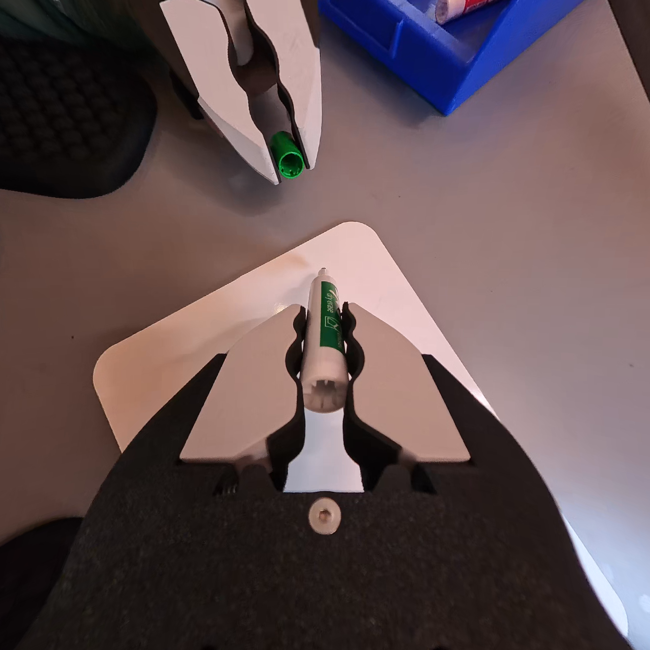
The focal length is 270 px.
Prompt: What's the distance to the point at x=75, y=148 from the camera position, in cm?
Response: 20.6 centimeters

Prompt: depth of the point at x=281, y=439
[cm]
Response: 6.9 centimeters

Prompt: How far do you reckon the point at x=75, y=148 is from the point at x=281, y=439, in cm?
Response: 27.8 centimeters

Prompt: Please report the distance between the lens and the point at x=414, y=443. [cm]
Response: 6.6 centimeters

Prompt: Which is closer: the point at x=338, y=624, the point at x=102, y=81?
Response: the point at x=338, y=624

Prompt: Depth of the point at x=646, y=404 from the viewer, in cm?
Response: 19.2 centimeters

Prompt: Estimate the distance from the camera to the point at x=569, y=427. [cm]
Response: 18.9 centimeters

